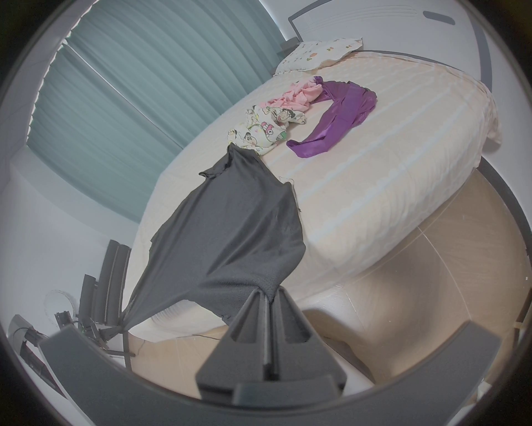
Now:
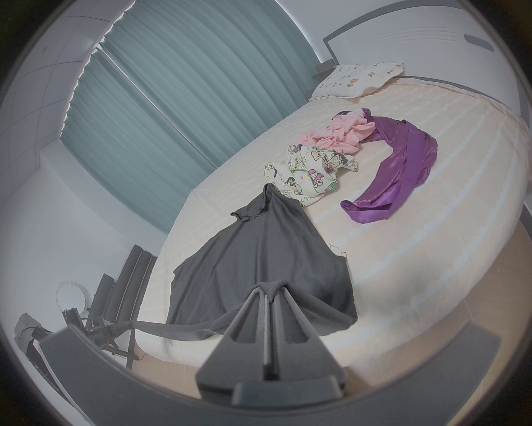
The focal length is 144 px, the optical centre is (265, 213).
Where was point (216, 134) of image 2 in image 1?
[182, 114]
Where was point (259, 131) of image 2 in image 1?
[224, 107]
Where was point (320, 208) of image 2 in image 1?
[273, 154]
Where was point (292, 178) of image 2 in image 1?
[248, 133]
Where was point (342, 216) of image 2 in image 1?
[291, 156]
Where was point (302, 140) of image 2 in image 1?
[261, 107]
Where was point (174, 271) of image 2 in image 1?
[151, 239]
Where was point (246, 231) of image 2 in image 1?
[213, 187]
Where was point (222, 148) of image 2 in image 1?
[188, 128]
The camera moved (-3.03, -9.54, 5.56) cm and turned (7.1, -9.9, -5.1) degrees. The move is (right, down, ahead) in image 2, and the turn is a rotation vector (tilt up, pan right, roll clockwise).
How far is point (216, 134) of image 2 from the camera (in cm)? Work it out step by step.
In image 1: (182, 114)
Lens distortion: too large to triangulate
Depth ≈ 145.3 cm
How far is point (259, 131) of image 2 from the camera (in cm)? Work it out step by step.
In image 1: (224, 107)
Lens distortion: too large to triangulate
Depth ≈ 149.1 cm
